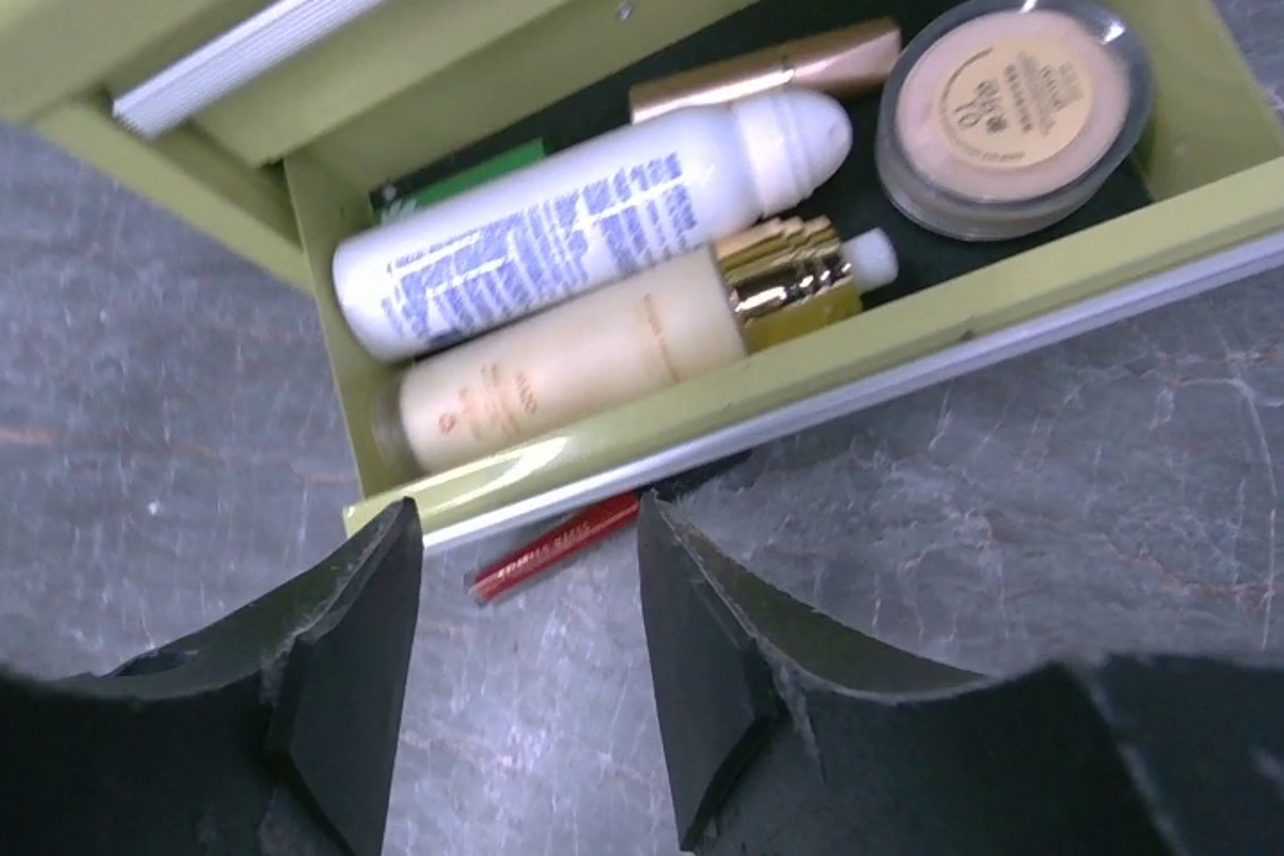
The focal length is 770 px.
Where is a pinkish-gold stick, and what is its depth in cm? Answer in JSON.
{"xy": [767, 68], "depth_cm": 22.8}
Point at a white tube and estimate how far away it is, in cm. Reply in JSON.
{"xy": [587, 207], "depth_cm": 22.1}
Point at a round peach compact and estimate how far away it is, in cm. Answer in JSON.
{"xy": [1015, 107], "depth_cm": 20.0}
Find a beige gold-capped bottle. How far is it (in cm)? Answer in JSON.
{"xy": [587, 350], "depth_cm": 21.5}
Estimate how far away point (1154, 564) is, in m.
0.203
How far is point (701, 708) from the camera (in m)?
0.093
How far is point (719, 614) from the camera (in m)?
0.089
